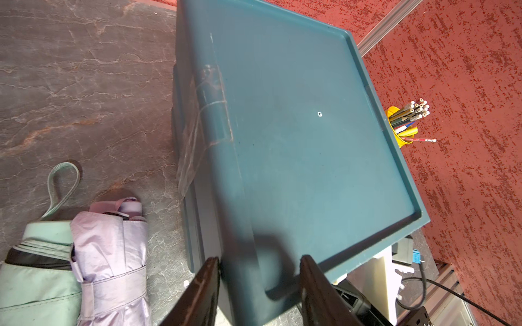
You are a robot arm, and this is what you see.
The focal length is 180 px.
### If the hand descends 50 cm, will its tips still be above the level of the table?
no

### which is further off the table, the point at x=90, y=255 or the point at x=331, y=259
the point at x=331, y=259

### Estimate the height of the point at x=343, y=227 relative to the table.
~22.1 cm

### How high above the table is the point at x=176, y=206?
~0.0 cm

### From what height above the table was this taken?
~31.5 cm

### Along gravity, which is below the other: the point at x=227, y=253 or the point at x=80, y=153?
the point at x=80, y=153

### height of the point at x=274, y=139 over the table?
~22.1 cm

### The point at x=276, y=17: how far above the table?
~22.3 cm

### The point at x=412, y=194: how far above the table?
~22.3 cm

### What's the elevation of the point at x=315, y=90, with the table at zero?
~22.1 cm

